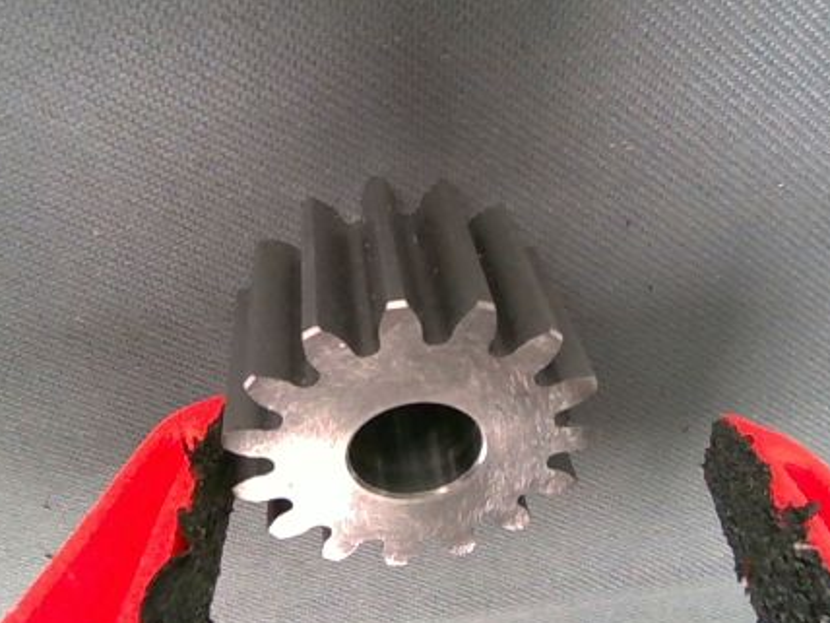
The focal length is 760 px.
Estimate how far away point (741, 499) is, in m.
0.089
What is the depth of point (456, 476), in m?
0.084
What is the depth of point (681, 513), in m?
0.138
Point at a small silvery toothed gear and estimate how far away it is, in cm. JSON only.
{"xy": [414, 371], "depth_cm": 7.5}
